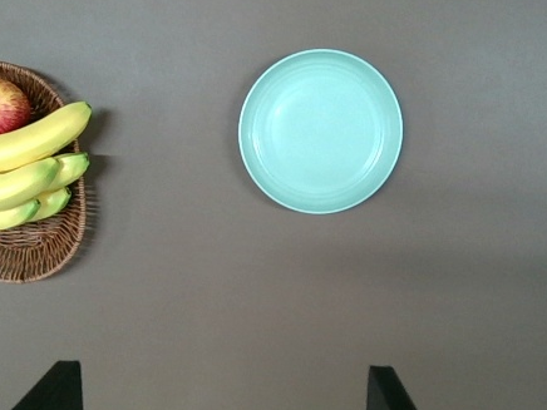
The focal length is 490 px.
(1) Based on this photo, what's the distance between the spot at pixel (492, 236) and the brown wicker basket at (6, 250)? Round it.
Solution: My estimate is 64 cm.
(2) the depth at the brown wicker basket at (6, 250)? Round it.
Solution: Approximately 63 cm.
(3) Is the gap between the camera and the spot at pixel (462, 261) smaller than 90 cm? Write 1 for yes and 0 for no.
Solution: 1
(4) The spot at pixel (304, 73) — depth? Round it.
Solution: That's 60 cm.
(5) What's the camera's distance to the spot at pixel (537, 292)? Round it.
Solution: Roughly 66 cm.
